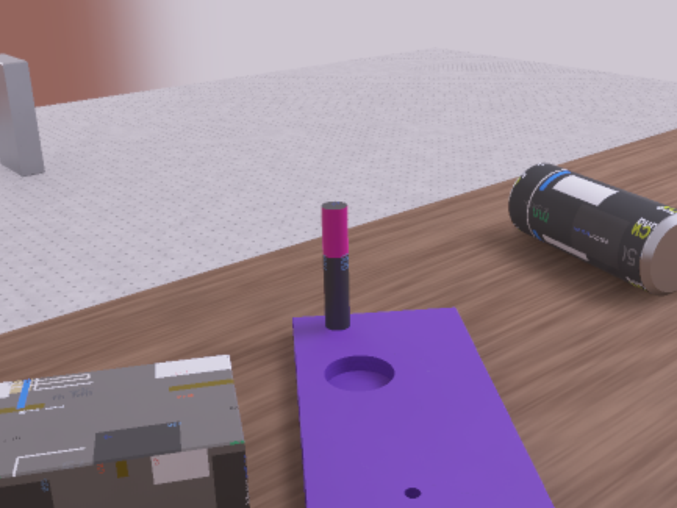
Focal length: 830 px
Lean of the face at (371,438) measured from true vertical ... 90°
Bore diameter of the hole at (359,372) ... 3.5 centimetres
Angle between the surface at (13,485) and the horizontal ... 89°
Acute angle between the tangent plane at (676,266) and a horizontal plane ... 90°
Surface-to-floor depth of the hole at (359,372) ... 0.9 centimetres
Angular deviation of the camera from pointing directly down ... 68°
